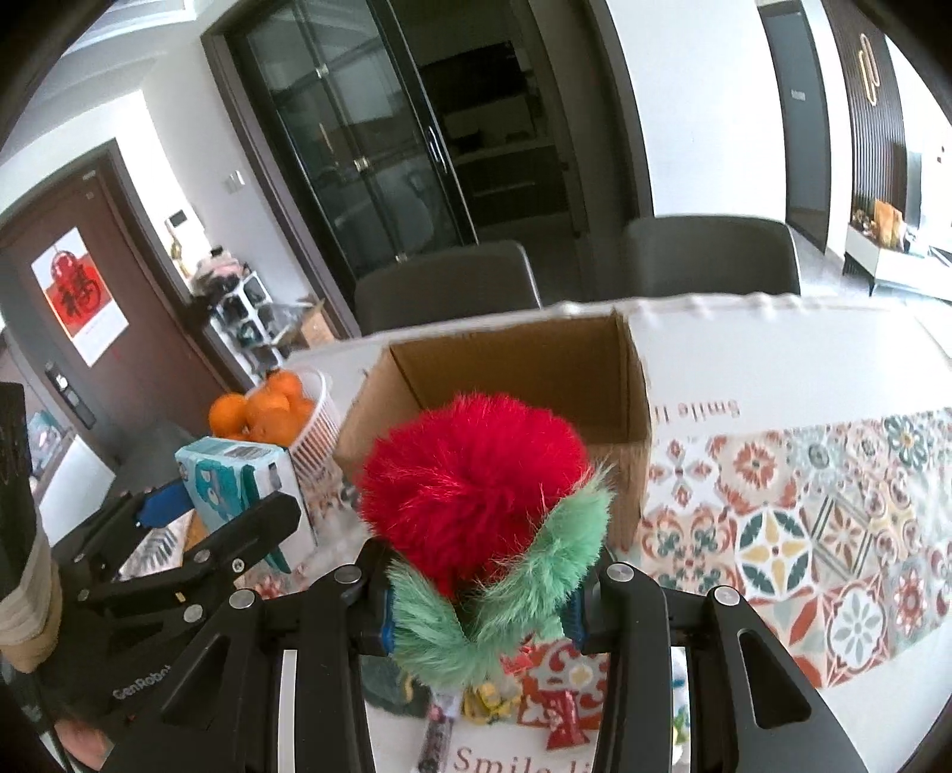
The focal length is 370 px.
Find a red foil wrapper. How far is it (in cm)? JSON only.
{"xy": [557, 701], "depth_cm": 20.8}
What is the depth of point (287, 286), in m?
1.635
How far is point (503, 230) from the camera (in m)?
2.945
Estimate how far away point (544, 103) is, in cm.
105.9
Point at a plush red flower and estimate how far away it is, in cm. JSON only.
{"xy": [461, 487], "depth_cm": 8.5}
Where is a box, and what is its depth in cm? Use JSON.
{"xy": [580, 366], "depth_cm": 33.7}
